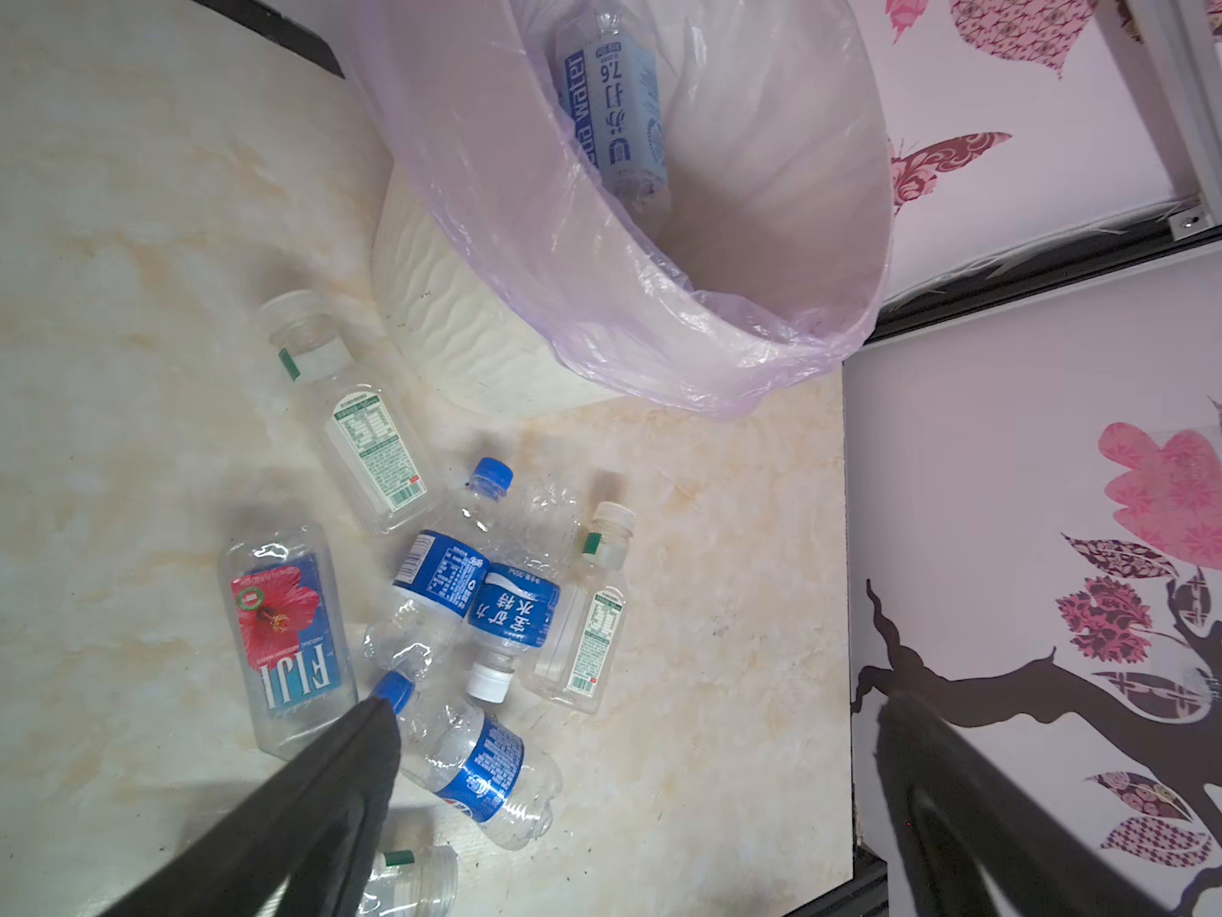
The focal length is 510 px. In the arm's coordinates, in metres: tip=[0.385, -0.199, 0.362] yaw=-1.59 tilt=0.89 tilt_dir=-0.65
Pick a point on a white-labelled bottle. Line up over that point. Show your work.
White-labelled bottle: pixel (566, 676)
Going straight down, the gripper lands at: (341, 602)
Offset right in the picture ~ 0.158 m
Offset up in the picture ~ -0.058 m
Picture right, in the arm's axes = (cos(yaw), sin(yaw)) = (cos(-1.59), sin(-1.59)) = (-0.019, -1.000)
Picture up, in the arm's axes = (-sin(yaw), cos(yaw)) = (1.000, -0.019)
Move = offset right * picture right + offset up * picture up = 0.158 * (-0.019, -1.000) + (-0.058) * (1.000, -0.019) = (-0.061, -0.157) m
Goal = tip + move = (0.385, -0.199) + (-0.061, -0.157) = (0.324, -0.356) m
Length of the move = sqrt((-0.061)**2 + (-0.157)**2) = 0.168 m
Lined up before the move (within 0.02 m)? 0.168 >= 0.02, so no
